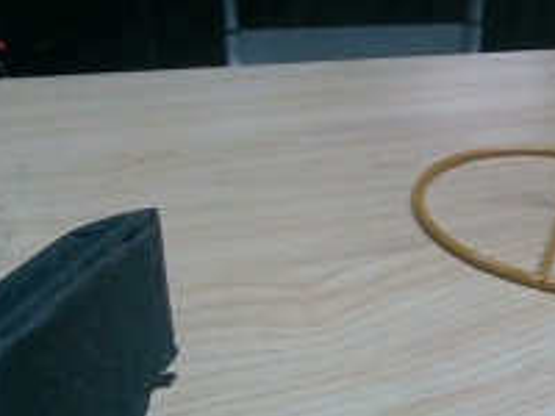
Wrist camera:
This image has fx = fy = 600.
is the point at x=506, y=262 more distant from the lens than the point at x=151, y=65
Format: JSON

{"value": false}

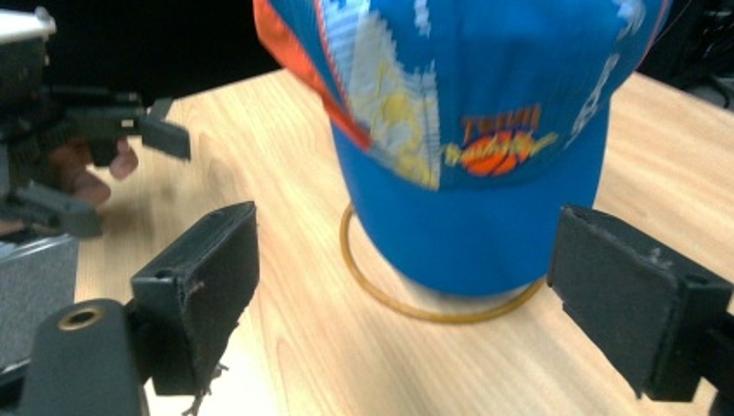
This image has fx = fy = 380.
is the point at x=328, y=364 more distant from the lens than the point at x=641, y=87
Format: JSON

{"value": false}

